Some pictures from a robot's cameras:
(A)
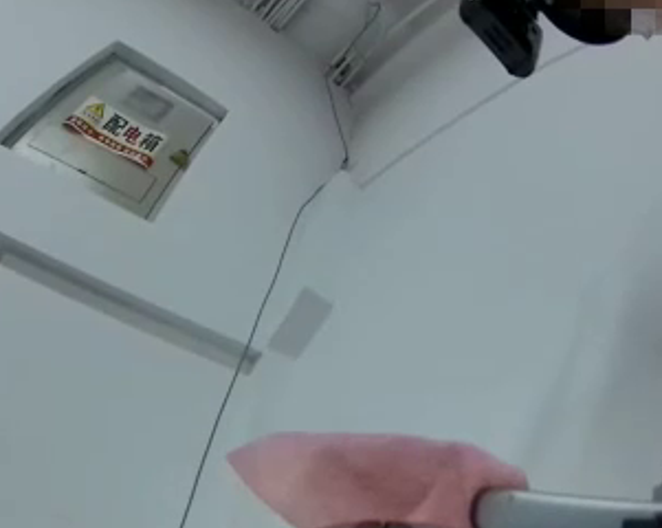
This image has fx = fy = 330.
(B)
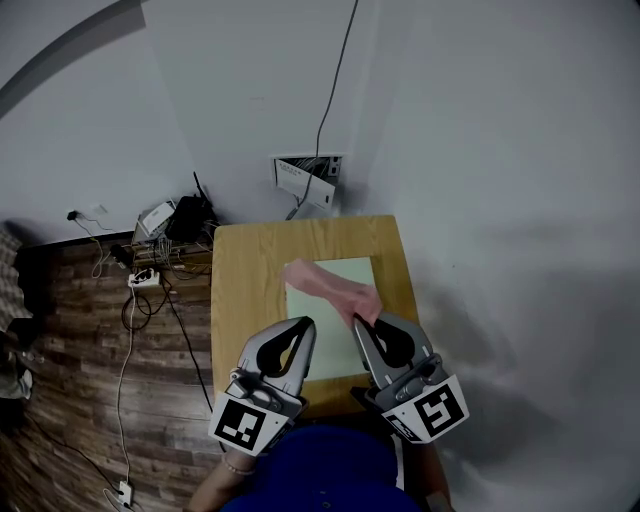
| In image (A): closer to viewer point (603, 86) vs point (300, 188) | point (603, 86) |
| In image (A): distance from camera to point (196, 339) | 0.809 m |
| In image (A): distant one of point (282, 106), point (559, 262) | point (282, 106) |
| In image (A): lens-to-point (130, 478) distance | 0.565 m |
